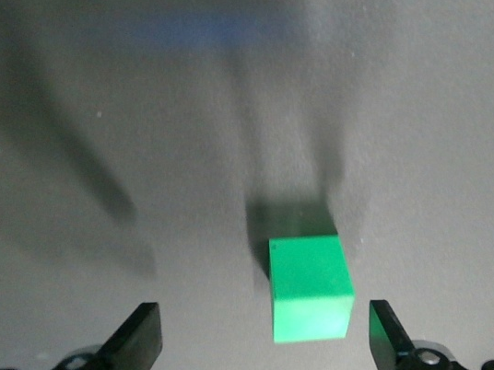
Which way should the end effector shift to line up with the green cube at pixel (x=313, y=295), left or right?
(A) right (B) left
A

